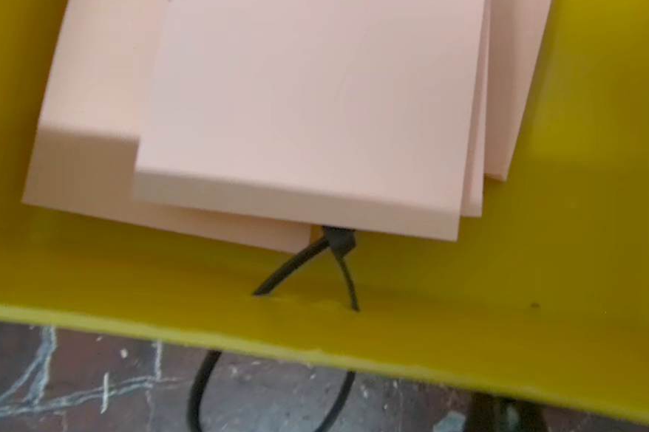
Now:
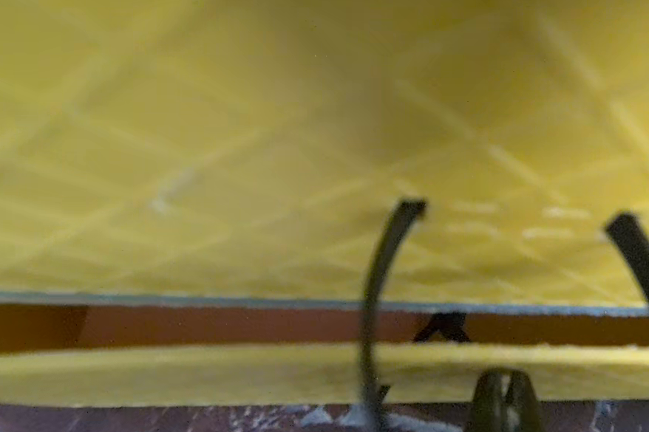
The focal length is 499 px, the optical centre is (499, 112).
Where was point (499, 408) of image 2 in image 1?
on the gripper
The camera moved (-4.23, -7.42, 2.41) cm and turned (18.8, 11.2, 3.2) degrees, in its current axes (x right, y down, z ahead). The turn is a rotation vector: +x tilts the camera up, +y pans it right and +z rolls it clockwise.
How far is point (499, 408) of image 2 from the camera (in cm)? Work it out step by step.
Match in image 1: it moves with the camera, so can't triangulate
Depth ≈ 8.2 cm
